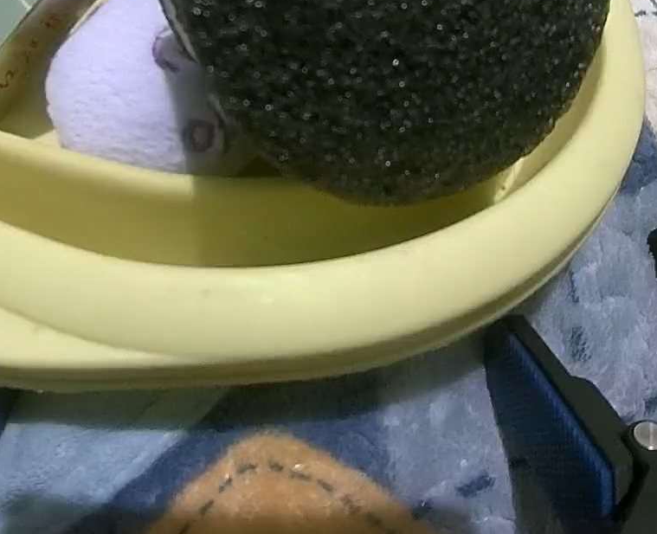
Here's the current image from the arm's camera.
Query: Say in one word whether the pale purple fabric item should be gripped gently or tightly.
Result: gently
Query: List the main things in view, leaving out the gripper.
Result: yellow tub, black sponge-like object, pale purple plush item, patterned blanket
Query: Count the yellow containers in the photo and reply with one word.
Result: one
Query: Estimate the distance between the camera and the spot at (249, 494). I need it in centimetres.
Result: Depth: 8.2 cm.
